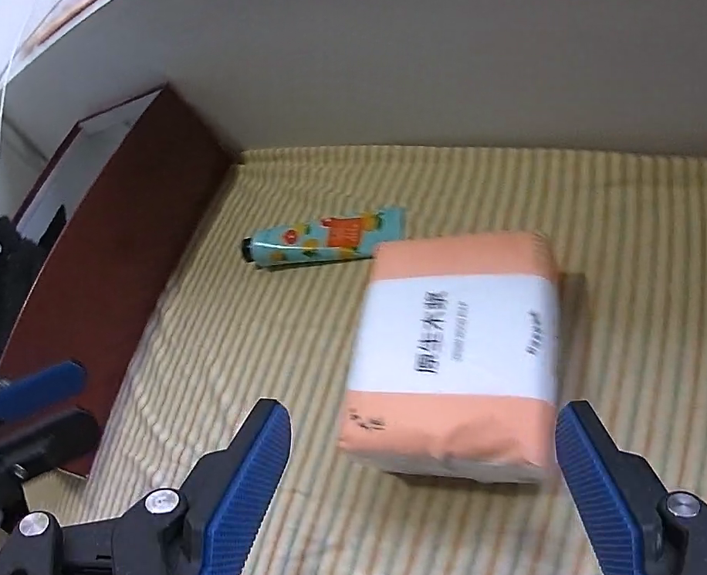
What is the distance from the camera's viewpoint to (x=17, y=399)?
0.626 ft

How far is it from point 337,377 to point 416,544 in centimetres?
10.0

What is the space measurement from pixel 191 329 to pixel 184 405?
58mm

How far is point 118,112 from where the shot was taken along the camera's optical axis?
1.315 feet

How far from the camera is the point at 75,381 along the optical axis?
0.212 m

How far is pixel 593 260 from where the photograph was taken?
0.739 feet

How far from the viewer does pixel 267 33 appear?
276 millimetres

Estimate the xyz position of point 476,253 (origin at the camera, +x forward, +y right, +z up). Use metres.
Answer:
(0.208, 0.055, 0.015)

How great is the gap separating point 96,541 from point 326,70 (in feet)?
0.950

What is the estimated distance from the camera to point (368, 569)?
19.8 centimetres

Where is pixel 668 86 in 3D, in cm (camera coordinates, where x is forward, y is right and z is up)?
(19.3, 16.1, 10.7)

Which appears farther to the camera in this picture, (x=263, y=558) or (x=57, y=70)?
(x=57, y=70)

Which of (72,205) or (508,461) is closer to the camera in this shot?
(508,461)

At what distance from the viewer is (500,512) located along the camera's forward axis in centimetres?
18.7

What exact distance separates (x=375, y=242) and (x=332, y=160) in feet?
0.323

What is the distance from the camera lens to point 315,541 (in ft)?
0.710

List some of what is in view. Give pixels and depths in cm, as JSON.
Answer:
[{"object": "pale wall", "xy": [536, 16], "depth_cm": 19.8}]

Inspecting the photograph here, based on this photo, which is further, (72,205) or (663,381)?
(72,205)
